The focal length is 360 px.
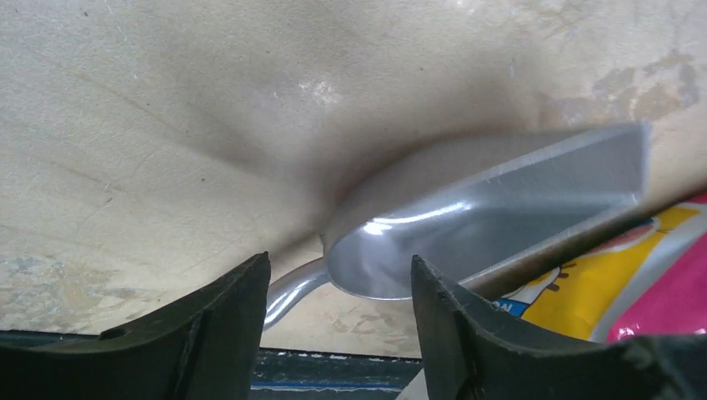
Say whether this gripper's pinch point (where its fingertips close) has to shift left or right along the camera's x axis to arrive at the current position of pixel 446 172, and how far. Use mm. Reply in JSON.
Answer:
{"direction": "right", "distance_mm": 49}

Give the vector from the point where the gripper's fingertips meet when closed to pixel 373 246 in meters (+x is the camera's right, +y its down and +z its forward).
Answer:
(0.016, -0.001, 0.047)

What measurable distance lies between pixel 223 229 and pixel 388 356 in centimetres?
24.7

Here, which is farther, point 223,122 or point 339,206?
point 339,206

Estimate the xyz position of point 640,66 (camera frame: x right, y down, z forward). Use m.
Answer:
(0.132, -0.064, 0.166)

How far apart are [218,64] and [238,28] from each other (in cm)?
1.5

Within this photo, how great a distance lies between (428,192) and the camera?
0.544ft

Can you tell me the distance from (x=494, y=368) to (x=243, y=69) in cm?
12.4

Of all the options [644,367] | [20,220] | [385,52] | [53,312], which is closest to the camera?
[644,367]

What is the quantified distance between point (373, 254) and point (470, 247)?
0.056 meters

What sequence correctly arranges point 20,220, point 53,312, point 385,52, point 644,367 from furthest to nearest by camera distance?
point 53,312
point 20,220
point 385,52
point 644,367

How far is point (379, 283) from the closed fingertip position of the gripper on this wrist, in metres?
0.050

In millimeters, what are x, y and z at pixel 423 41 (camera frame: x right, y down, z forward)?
(25, -62, 137)

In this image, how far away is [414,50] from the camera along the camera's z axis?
0.139m

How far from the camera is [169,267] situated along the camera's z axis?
201mm

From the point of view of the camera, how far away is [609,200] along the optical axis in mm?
212

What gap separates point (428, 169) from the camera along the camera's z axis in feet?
0.561

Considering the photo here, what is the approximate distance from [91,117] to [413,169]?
13.4cm

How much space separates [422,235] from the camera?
0.204 metres

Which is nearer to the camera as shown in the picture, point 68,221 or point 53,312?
point 68,221

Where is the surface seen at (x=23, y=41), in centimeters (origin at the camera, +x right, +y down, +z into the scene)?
(-10.5, -5.1, 11.2)

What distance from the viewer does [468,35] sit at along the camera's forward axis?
13.9 cm

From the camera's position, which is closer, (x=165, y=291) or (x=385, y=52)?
(x=385, y=52)

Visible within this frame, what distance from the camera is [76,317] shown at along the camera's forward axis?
0.217 m

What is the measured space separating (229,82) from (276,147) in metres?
0.034

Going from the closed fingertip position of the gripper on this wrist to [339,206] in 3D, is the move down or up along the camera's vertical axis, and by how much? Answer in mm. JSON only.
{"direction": "up", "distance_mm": 23}

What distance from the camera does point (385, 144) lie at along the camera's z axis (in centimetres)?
16.9
